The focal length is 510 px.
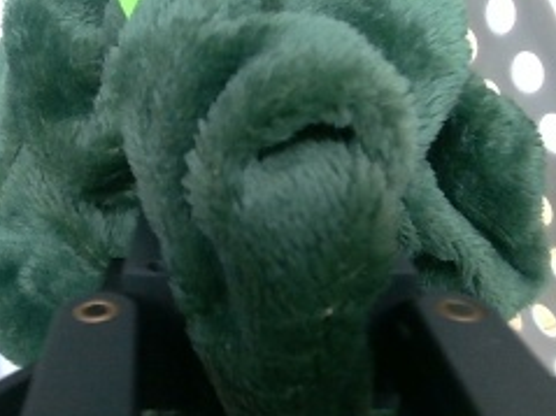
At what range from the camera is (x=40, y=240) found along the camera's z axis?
100 millimetres

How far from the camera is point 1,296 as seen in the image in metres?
0.106

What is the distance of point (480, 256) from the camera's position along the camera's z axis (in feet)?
0.328

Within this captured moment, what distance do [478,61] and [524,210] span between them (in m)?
0.036

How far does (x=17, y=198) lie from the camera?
0.362 feet

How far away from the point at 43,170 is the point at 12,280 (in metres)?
0.029

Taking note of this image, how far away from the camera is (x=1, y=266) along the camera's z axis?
0.370 feet

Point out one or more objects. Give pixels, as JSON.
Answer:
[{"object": "plush toy", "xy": [282, 156]}]

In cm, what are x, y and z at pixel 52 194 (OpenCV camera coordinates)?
(-4.4, -0.3, 9.3)

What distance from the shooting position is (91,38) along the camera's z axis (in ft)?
0.288

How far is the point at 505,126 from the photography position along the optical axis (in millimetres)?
116

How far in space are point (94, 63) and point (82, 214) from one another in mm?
29

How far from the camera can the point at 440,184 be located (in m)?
0.103

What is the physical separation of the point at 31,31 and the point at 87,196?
3.4cm

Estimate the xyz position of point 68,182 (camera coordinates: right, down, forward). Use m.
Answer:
(-0.040, -0.005, 0.091)
